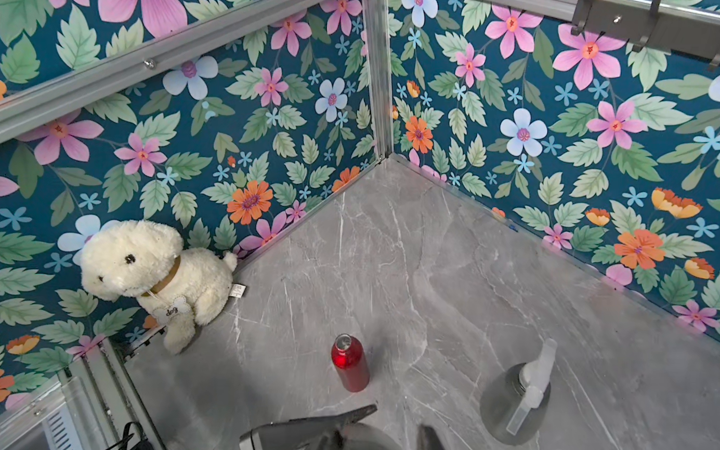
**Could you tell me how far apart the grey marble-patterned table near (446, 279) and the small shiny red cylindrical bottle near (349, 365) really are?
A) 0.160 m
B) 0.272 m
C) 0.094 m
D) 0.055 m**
B

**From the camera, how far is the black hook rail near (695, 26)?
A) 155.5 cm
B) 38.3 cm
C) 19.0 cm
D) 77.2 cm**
B

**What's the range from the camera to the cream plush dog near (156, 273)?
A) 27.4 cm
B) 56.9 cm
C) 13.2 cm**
B

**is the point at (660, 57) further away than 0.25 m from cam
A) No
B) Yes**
B

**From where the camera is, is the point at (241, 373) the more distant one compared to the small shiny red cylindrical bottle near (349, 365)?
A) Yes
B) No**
A

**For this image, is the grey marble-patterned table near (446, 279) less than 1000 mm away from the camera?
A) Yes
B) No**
A

